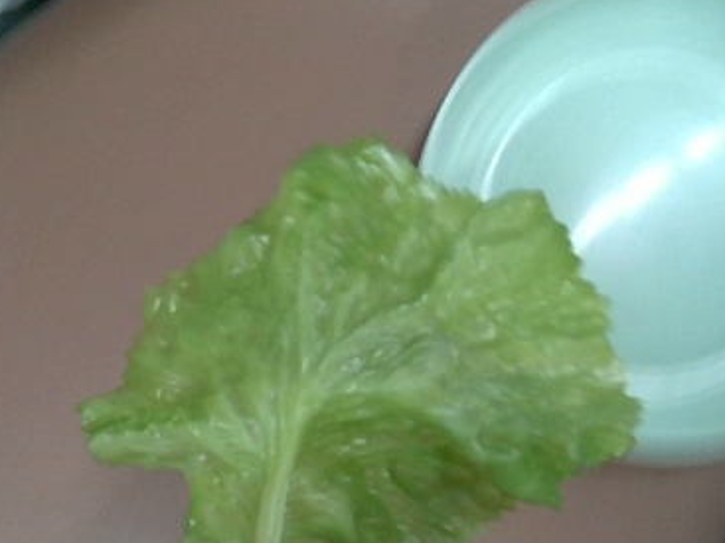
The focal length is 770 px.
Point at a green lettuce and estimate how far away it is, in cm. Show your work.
Pixel: (384, 368)
Endpoints: (189, 491), (567, 239)
Apparent size = √((567 - 189)² + (491 - 239)²) = 454 px
Real size ≈ 9.4 cm
Distance from the camera = focal length × real size / apparent size = 770 × 9.4 / 454 = 15.9 cm
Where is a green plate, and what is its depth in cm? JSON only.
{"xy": [722, 139], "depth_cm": 32.0}
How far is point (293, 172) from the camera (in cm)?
16.2
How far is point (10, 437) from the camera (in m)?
0.36
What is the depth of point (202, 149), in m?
0.36
